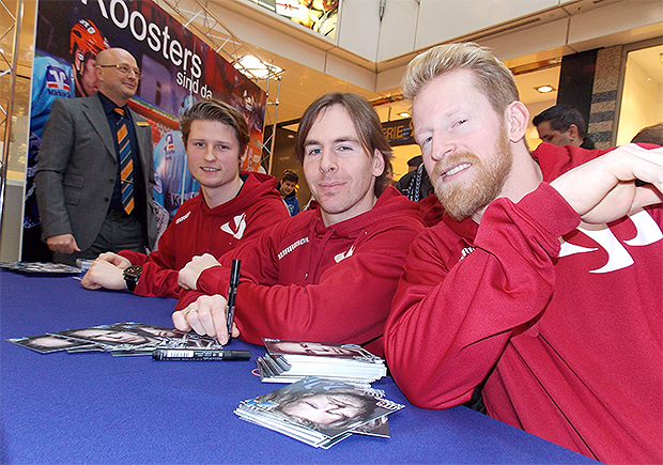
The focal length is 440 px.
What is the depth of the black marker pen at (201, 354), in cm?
102.7
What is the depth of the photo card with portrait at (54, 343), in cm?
102.2
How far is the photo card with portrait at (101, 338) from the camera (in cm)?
111.6
